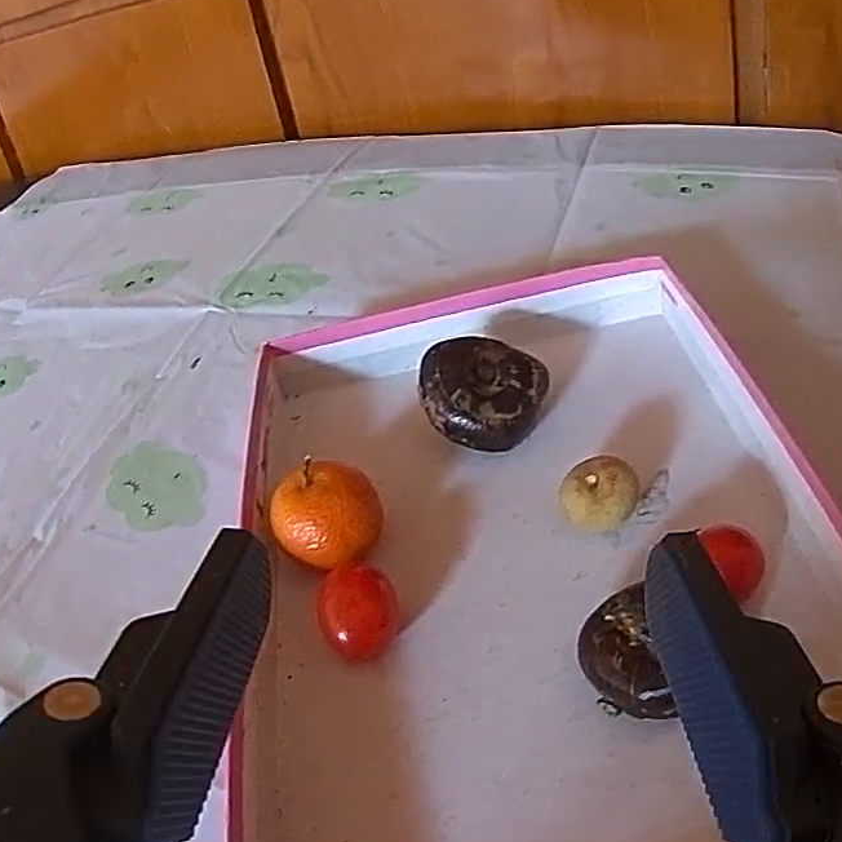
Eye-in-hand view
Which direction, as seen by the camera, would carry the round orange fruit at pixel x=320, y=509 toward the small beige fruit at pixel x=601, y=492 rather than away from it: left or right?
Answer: Right
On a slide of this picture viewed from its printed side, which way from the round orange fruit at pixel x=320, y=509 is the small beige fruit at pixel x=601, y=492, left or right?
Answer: Right
